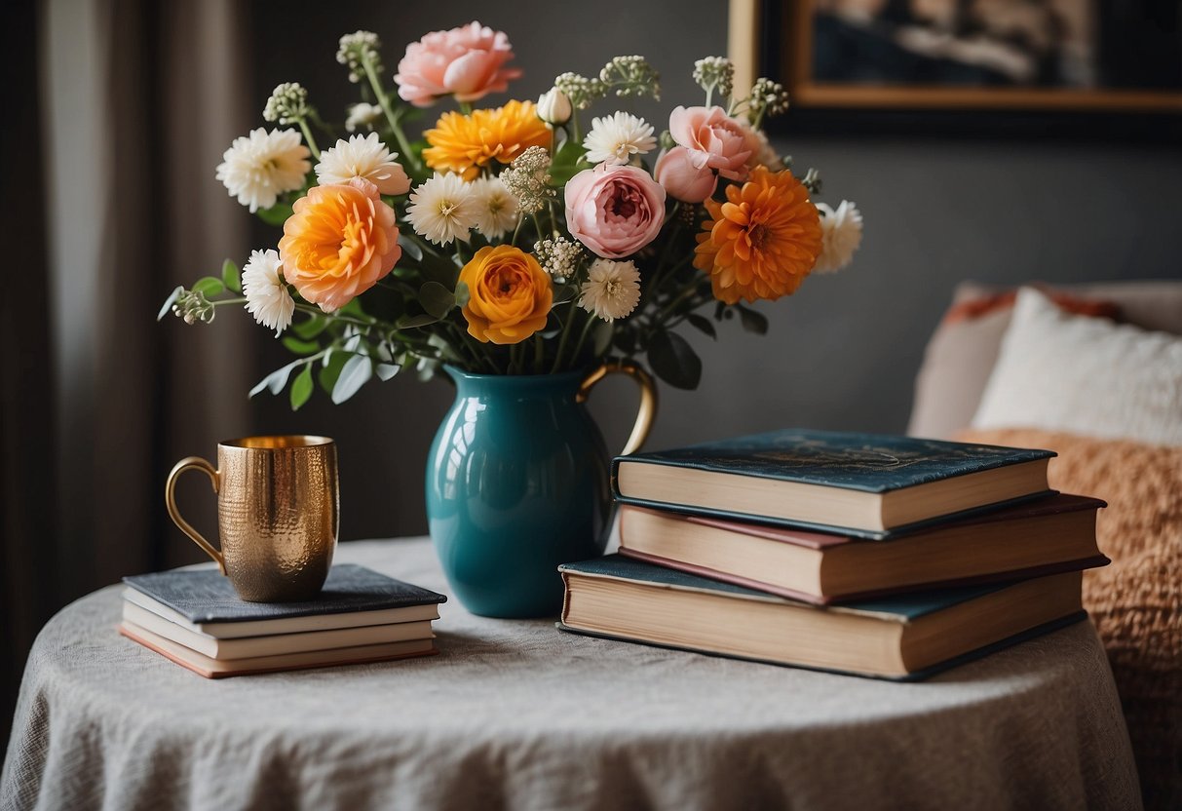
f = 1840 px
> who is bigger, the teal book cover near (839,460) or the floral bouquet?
The floral bouquet
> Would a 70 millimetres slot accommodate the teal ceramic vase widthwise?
No
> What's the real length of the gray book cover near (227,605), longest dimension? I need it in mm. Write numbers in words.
Two hundred millimetres
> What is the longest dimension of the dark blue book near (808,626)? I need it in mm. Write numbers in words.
Three hundred nine millimetres
